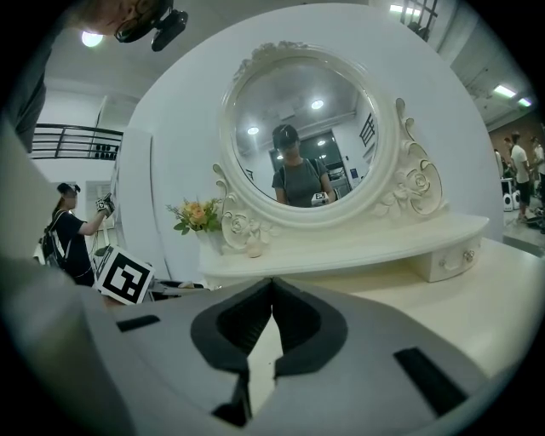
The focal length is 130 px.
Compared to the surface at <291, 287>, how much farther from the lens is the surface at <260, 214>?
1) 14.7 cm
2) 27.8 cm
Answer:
2) 27.8 cm
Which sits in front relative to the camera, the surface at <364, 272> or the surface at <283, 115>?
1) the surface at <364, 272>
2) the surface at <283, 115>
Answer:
1) the surface at <364, 272>
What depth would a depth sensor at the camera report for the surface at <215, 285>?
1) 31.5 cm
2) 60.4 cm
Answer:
1) 31.5 cm
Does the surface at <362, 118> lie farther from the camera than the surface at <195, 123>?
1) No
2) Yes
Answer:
1) No
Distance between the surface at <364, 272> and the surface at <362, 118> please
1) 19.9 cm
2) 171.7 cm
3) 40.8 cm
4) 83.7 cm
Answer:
3) 40.8 cm
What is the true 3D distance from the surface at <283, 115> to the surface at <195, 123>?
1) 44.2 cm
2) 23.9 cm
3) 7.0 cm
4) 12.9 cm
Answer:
1) 44.2 cm
